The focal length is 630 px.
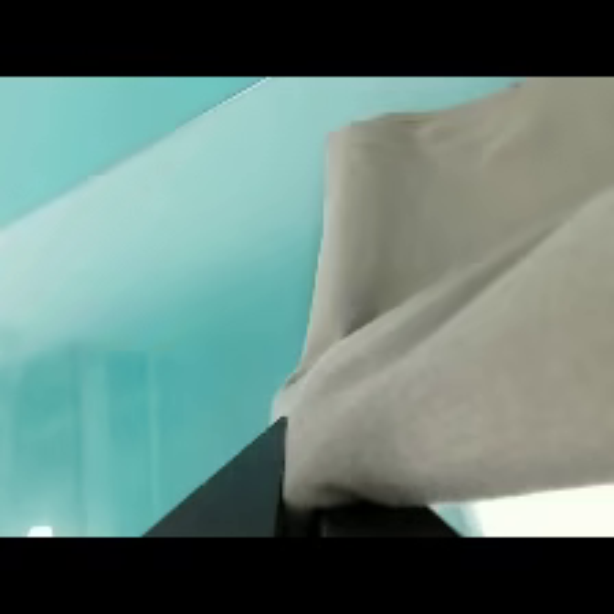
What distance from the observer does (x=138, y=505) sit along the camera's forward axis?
0.448 metres

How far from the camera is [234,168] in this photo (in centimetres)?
45.6

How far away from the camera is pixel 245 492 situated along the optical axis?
0.120 m

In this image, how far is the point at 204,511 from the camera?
4.43 inches

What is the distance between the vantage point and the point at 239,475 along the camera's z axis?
128 mm

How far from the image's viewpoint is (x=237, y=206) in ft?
1.465
